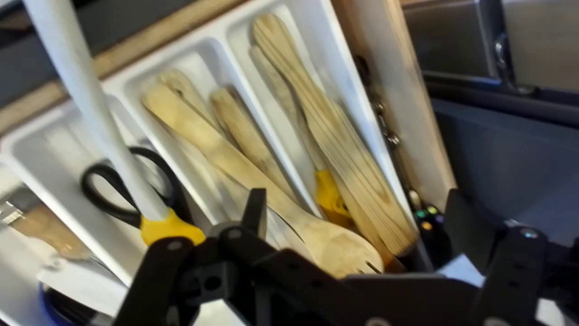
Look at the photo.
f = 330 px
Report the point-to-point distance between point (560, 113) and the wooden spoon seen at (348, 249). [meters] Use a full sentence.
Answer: The wooden spoon seen at (348, 249) lies at a distance from point (560, 113) of about 0.223 meters.
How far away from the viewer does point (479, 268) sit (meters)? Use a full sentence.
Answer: From the look of it, point (479, 268) is 0.133 meters from the camera.
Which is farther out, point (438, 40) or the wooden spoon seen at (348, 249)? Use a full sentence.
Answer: Of point (438, 40) and the wooden spoon seen at (348, 249), the one farther from the camera is the wooden spoon seen at (348, 249).
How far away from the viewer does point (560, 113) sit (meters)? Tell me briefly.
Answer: Point (560, 113) appears at a camera distance of 0.231 meters.
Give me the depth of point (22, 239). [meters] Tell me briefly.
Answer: Point (22, 239) has a depth from the camera of 0.314 meters.
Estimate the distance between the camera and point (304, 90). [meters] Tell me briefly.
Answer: Point (304, 90) sits 0.323 meters from the camera.
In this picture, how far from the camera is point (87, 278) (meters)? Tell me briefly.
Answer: The distance between the lens and point (87, 278) is 0.319 meters.
